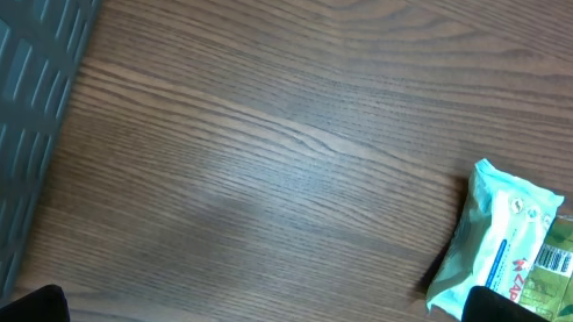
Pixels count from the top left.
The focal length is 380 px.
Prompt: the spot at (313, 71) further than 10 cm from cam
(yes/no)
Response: yes

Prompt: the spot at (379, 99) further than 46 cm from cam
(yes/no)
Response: no

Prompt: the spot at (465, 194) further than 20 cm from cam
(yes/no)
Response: yes

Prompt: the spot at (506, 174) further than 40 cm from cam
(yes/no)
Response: no

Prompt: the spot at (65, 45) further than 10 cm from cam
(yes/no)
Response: yes

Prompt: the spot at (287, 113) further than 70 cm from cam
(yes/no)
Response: no

